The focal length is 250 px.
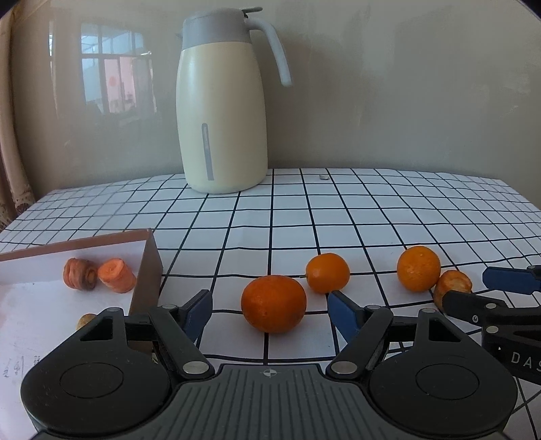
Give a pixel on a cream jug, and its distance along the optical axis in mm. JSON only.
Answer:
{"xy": [221, 112], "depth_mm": 298}

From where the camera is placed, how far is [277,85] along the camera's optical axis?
1.249ft

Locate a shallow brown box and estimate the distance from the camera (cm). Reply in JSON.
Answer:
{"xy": [145, 267], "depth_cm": 17.3}

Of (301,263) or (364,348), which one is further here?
(301,263)

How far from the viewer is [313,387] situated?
0.054m

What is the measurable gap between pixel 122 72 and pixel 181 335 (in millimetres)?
517

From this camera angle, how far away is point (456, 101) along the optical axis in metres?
0.362

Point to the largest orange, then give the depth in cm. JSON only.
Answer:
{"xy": [274, 303], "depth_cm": 15.1}

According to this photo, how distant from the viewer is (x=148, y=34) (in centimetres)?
31.9

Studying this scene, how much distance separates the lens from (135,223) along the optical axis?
0.304 meters

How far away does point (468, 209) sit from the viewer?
0.308 meters

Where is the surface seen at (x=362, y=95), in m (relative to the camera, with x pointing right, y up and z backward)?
(0.165, 0.247, -0.384)

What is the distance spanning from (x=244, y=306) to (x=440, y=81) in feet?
1.735

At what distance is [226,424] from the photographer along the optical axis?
4.1 cm

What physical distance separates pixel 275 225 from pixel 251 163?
11.7 centimetres

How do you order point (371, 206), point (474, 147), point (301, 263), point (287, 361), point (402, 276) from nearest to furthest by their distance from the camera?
point (287, 361), point (402, 276), point (301, 263), point (371, 206), point (474, 147)

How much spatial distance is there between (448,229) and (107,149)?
62.7 centimetres

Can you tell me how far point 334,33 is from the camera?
0.325 m

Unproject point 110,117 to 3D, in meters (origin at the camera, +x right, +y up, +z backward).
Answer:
(-0.329, 0.240, -0.403)

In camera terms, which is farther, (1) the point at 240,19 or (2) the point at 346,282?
(1) the point at 240,19
